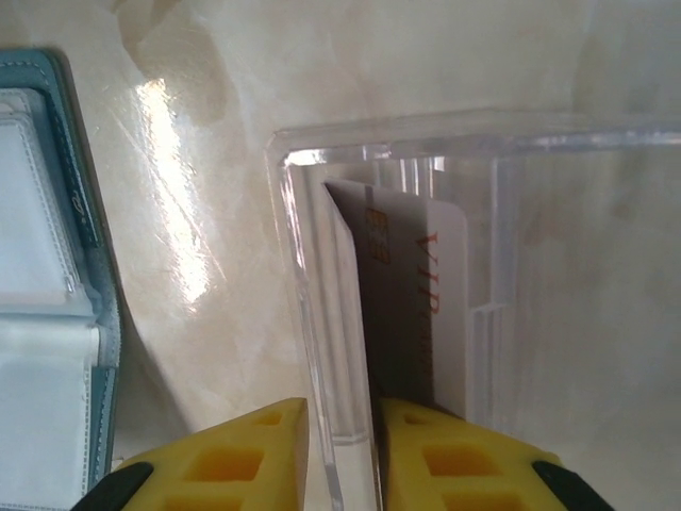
**Straight-line distance, the spot at column 643, row 38 to the spot at column 2, row 305, in cm?**
19.8 centimeters

**Could you estimate how far the spot at column 2, row 305 is from the camera, in cm?**
13.8 centimeters

**Next, the distance between the spot at column 559, row 392 and the spot at column 579, row 26. Report lengths in cm.**
10.1 centimeters

**The spot at column 579, row 26 vs the spot at column 520, row 336: is the first one farther from the camera?**
no

**The spot at column 643, row 38 — depth, in cm?**
9.4 centimeters

**Looking at this photo, what's the depth of the spot at column 271, row 477, in cm?**
6.1 centimeters

**How much further from the lens than the spot at column 326, row 55 is the spot at column 559, row 392, in cm?**
2.3 centimeters

